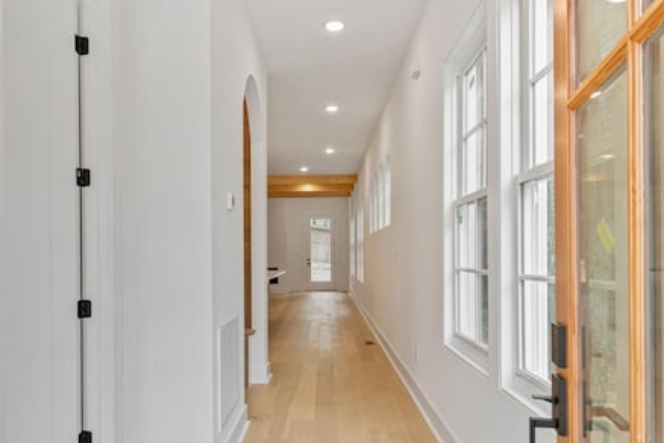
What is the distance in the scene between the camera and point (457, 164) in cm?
330

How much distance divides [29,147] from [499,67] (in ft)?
6.67

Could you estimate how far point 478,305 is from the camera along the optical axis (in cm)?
298

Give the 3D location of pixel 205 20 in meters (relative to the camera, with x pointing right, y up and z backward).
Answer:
(-0.60, 0.94, -2.63)

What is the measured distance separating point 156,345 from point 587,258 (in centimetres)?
214

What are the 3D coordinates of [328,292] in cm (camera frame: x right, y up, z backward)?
(-11, -195, -1514)

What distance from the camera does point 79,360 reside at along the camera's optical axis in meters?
2.36

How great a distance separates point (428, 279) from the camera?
3.81 metres

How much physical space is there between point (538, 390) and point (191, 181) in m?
1.73

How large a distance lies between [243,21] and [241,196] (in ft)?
3.82

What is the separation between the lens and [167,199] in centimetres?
259

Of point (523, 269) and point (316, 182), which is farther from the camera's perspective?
point (316, 182)

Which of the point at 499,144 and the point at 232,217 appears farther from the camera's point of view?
the point at 232,217

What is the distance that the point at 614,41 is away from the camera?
817 millimetres

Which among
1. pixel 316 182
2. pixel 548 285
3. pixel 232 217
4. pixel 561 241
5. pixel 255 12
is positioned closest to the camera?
pixel 561 241

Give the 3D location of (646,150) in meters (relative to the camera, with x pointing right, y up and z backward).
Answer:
(0.40, 0.09, -0.71)

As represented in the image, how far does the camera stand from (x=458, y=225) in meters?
3.28

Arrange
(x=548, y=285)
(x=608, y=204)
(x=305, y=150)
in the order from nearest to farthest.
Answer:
(x=608, y=204) < (x=548, y=285) < (x=305, y=150)

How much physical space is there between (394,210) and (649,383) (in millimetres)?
4947

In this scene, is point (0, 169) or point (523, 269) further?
point (523, 269)

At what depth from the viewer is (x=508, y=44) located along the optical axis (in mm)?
2282

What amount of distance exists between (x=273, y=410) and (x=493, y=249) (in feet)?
7.32

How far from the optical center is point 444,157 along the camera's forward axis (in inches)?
131
